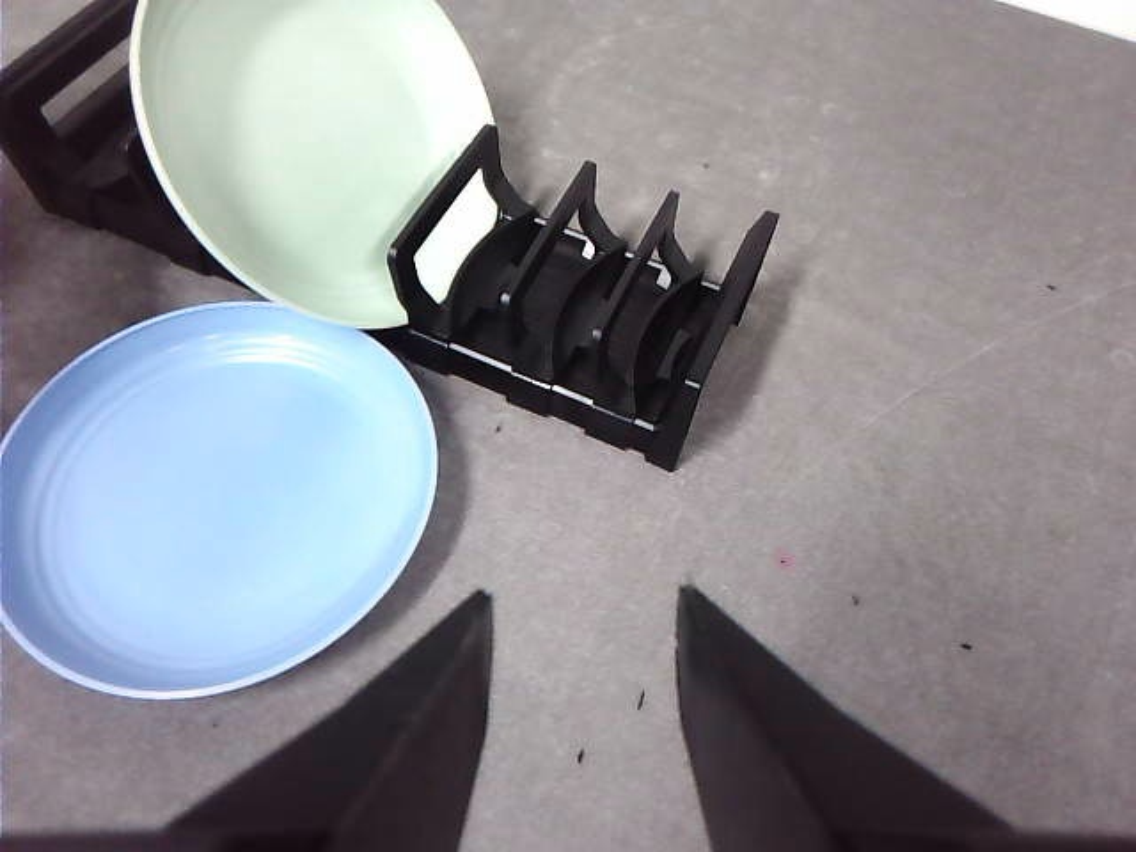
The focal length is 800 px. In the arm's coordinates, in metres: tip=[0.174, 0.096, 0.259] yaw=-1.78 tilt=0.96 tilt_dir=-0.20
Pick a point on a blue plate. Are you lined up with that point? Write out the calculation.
Blue plate: at (205, 489)
Spot straight below the gripper: (581, 833)
Gap right in the picture ≈ -0.181 m
Gap up in the picture ≈ 0.144 m
Picture right, in the arm's axes = (cos(yaw), sin(yaw)) = (cos(-1.78), sin(-1.78)) = (-0.208, -0.978)
Picture up, in the arm's axes = (-sin(yaw), cos(yaw)) = (0.978, -0.208)
Move = gap right × picture right + gap up × picture up = -0.181 × (-0.208, -0.978) + 0.144 × (0.978, -0.208) = (0.178, 0.147) m
New position = tip + move = (0.174, 0.096) + (0.178, 0.147) = (0.352, 0.243) m
Length of the move = √(0.178² + 0.147²) = 0.231 m
Lined up (within 0.02 m)? 0.231 ≥ 0.02, so no
